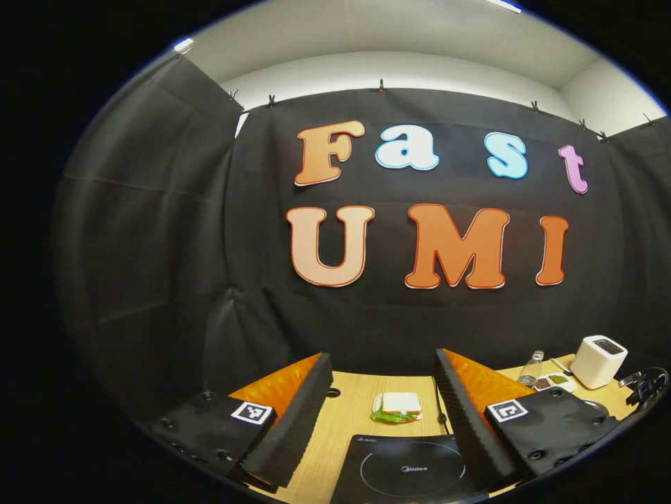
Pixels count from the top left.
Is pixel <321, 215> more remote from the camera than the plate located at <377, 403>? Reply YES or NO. YES
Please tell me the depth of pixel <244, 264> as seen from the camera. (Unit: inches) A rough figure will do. 29 in
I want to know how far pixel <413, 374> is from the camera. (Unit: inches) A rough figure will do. 25 in
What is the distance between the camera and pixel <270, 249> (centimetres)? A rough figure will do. 76 cm
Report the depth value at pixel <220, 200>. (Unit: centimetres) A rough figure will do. 69 cm
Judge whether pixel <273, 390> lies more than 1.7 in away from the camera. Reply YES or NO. YES
